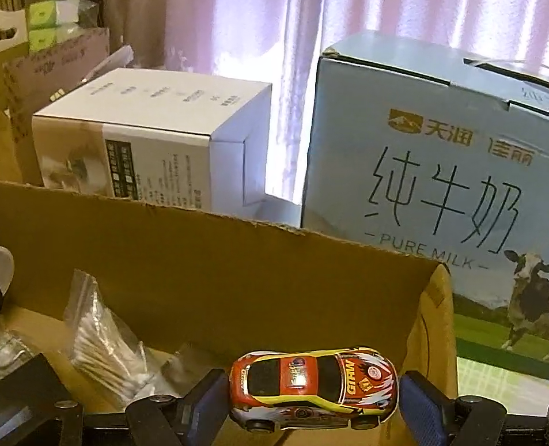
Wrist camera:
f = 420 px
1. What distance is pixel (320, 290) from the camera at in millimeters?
221 mm.
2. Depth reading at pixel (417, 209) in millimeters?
247 mm.
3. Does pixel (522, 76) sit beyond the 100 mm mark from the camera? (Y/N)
Y.
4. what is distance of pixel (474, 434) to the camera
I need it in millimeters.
71 mm.
